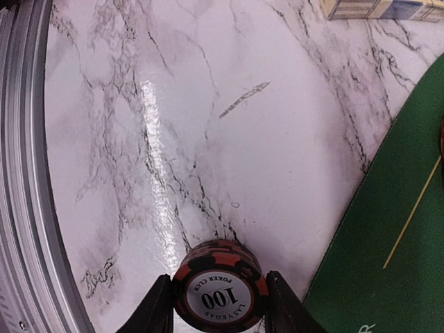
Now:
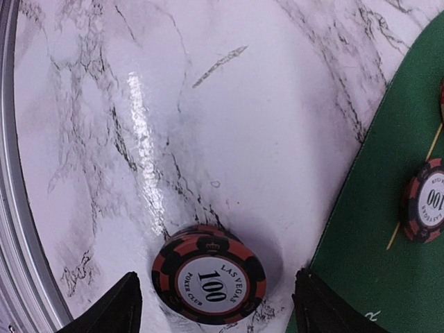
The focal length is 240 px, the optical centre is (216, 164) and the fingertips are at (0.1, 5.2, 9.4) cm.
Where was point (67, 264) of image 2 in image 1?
[89, 268]
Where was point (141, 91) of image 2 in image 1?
[172, 117]
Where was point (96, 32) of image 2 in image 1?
[129, 56]
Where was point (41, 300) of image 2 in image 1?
[57, 298]
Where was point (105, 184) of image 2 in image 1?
[134, 198]
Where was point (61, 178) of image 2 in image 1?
[90, 189]
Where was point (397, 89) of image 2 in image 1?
[401, 125]
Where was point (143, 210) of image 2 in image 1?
[168, 224]
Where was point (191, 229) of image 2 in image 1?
[211, 243]
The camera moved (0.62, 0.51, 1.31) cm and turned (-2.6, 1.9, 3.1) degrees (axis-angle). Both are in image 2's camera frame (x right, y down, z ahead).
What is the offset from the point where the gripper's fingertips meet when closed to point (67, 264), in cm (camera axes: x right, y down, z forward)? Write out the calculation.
Same point in image 1: (89, 268)
Lens distortion: too large to triangulate
Estimated depth ~ 10.8 cm
Right of the camera ~ -8.3 cm
Down from the camera ~ 5.6 cm
Offset = (right, down, depth) - fingertips = (-8.3, 5.6, 10.8) - (0.1, 5.2, 9.4) = (-8.4, 0.4, 1.4) cm
Between the fingers? no
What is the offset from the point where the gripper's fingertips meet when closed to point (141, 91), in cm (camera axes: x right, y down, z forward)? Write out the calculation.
Same point in image 1: (172, 117)
Lens distortion: too large to triangulate
Estimated depth ~ 9.7 cm
Right of the camera ~ -3.2 cm
Down from the camera ~ -3.2 cm
Offset = (right, down, depth) - fingertips = (-3.2, -3.2, 9.7) - (0.1, 5.2, 9.4) = (-3.3, -8.4, 0.3) cm
Between the fingers? no
